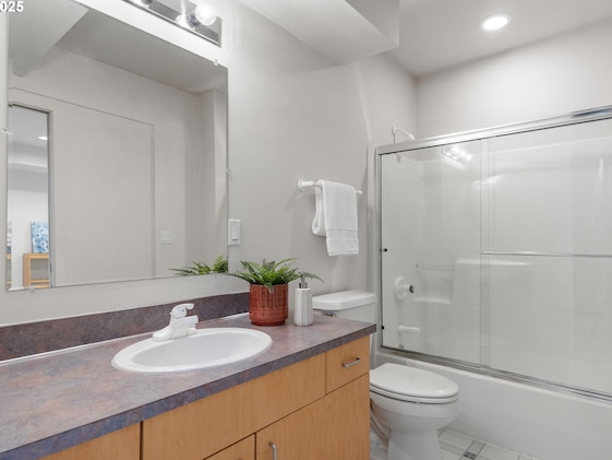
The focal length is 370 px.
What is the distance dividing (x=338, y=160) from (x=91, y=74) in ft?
4.55

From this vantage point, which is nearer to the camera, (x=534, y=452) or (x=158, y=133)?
(x=158, y=133)

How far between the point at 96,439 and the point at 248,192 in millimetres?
1161

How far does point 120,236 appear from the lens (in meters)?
1.28

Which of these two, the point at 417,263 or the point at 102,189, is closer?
the point at 102,189

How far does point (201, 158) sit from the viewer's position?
1.52m

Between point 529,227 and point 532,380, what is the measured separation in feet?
2.87

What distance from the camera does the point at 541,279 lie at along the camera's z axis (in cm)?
212

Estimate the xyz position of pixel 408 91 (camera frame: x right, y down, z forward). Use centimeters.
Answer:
(87, -117, 305)

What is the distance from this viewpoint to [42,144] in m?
1.11

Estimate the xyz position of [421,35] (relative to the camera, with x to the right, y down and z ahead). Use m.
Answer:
(0.80, -1.34, 2.49)

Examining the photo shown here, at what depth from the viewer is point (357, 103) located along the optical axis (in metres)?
2.43

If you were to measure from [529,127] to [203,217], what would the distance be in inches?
70.8

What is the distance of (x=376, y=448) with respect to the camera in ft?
6.51

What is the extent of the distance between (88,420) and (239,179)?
1.14m

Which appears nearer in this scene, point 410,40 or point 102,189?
point 102,189

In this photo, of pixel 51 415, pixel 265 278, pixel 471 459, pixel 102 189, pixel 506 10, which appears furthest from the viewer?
pixel 506 10

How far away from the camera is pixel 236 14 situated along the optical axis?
5.47ft

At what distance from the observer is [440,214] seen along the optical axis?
239cm

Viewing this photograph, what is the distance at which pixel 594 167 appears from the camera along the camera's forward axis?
1.93 m

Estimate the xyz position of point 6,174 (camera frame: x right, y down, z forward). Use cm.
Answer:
(-83, -16, 106)

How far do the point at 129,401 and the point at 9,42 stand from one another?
105 centimetres

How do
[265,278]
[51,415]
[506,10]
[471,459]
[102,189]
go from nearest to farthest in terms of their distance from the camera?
[51,415]
[102,189]
[265,278]
[471,459]
[506,10]
